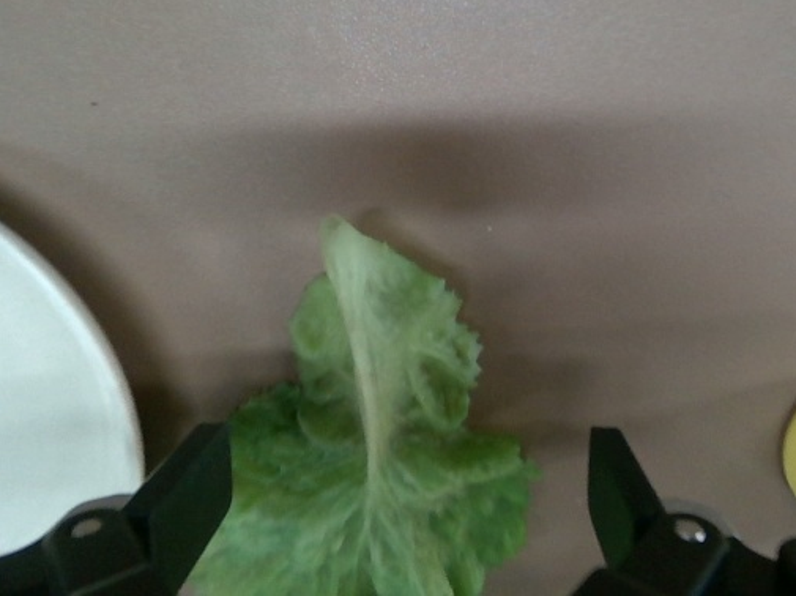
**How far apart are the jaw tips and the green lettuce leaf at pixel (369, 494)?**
47 mm

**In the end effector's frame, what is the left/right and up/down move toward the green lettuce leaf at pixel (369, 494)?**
17 mm left and 33 mm down

